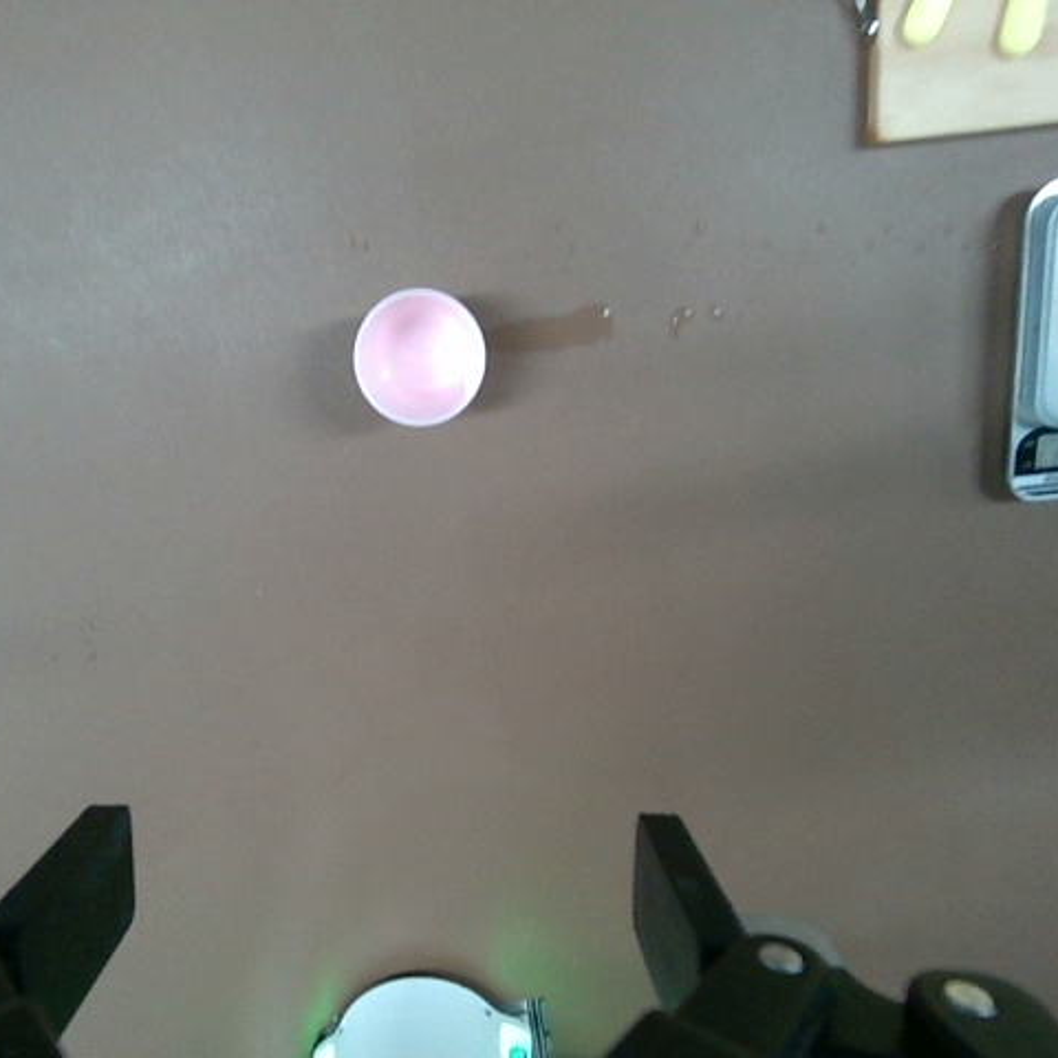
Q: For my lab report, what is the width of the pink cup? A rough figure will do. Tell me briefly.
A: Approximately 8 centimetres.
